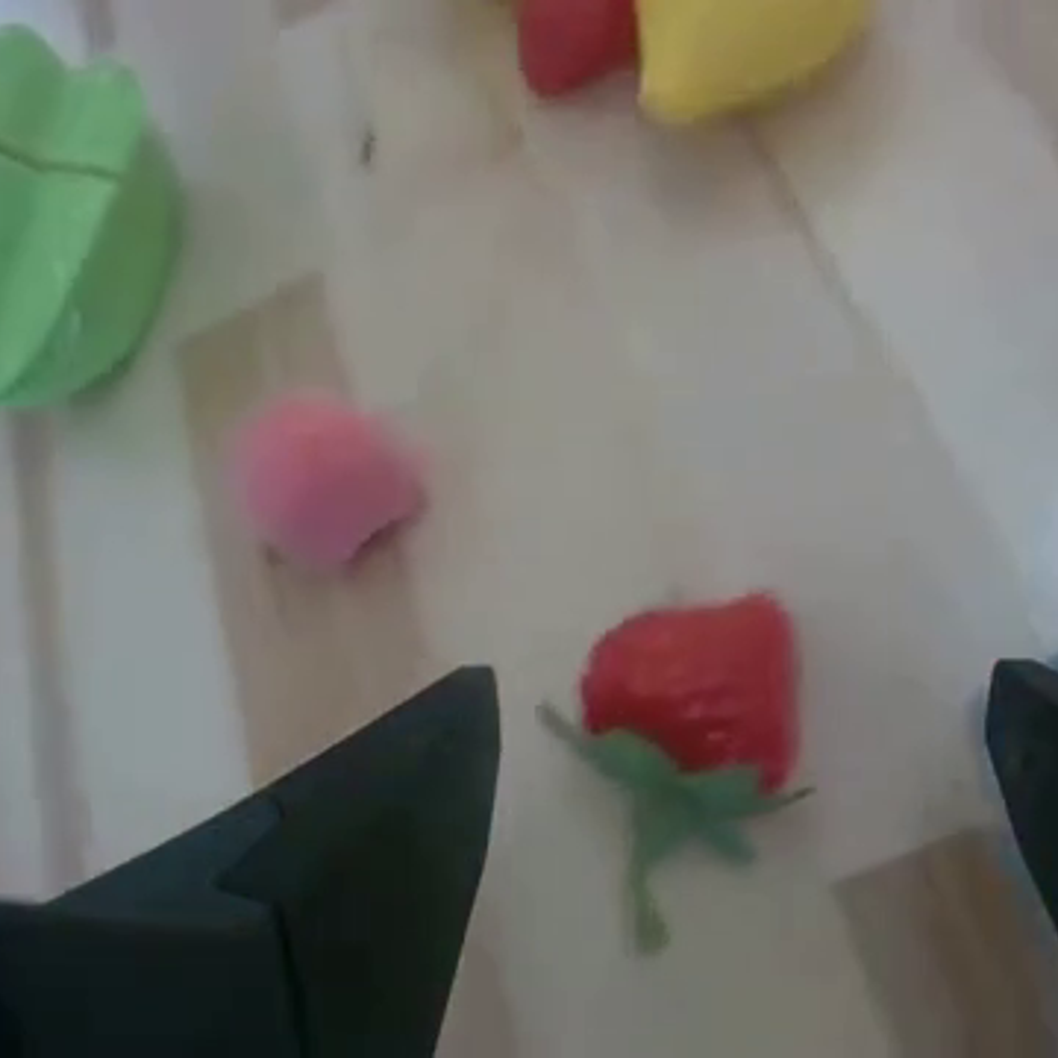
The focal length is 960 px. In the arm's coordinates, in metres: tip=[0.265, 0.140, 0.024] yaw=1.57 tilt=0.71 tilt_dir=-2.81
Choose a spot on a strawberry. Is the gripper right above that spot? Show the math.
Strawberry: at (692, 686)
Spot straight below the gripper: (780, 720)
Error right in the image ~ -0.011 m
Error up in the image ~ 0.004 m
Image right, in the arm's axes = (cos(yaw), sin(yaw)) = (cos(1.57), sin(1.57)) = (0.001, 1.000)
Image up, in the arm's axes = (-sin(yaw), cos(yaw)) = (-1.000, 0.001)
Move = error right * image right + error up * image up = -0.011 * (0.001, 1.000) + 0.004 * (-1.000, 0.001) = (-0.004, -0.011) m
Goal = tip + move = (0.265, 0.140) + (-0.004, -0.011) = (0.261, 0.129) m
Distance to move = sqrt((-0.004)**2 + (-0.011)**2) = 0.012 m
Lined up (within 0.02 m)? 0.012 < 0.02, so yes
